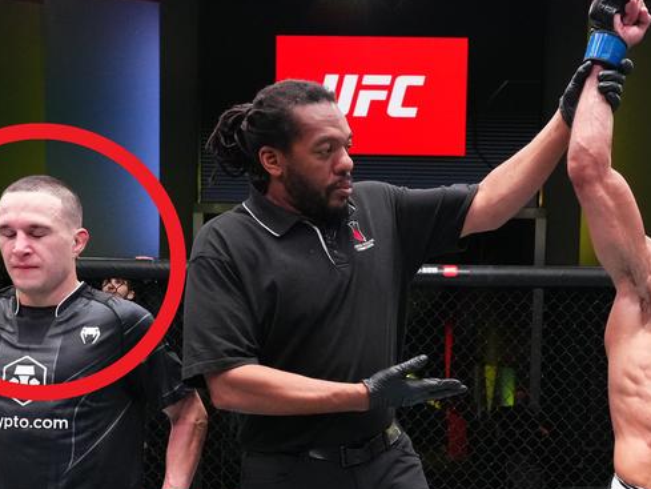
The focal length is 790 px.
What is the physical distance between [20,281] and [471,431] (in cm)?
514

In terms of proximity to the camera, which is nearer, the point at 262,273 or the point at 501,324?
the point at 262,273

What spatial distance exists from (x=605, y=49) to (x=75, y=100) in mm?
6550

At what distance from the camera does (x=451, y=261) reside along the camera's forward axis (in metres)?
7.11

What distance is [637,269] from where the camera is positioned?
2.11 meters

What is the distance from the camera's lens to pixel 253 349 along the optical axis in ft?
5.40

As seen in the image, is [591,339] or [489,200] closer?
[489,200]

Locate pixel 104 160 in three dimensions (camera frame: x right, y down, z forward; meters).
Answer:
(-2.05, -0.76, 7.69)

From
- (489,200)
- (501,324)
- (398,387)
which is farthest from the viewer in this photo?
(501,324)

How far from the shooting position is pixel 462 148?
7011mm

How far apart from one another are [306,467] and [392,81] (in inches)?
227

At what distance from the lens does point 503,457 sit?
20.1 feet

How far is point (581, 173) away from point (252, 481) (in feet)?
3.44

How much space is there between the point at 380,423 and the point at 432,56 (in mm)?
5776

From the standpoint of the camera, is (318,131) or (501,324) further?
(501,324)

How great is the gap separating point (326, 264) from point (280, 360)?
23cm

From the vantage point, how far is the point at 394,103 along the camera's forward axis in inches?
279

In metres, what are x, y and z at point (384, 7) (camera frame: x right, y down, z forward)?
(0.54, -2.08, 7.31)

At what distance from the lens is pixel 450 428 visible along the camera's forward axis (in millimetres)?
6596

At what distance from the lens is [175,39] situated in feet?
24.5

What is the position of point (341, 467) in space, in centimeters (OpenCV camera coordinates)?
(4, 49, 170)

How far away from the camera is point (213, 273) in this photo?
1678 mm

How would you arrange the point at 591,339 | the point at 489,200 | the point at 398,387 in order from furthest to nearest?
the point at 591,339, the point at 489,200, the point at 398,387
